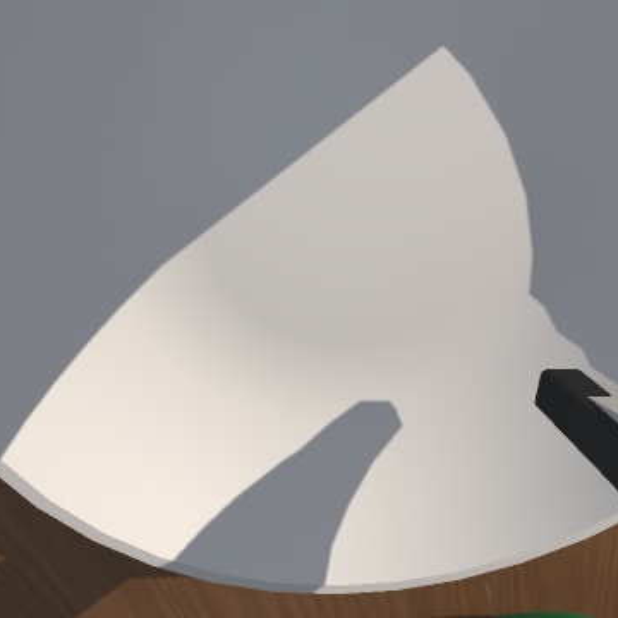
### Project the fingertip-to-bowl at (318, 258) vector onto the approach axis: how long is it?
16 mm

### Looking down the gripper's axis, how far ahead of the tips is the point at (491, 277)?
19 mm

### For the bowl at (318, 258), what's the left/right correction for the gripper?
Right: 16 mm

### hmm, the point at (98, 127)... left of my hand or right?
Left

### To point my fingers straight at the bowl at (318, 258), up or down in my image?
Up

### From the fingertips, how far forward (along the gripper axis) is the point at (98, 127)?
6 mm

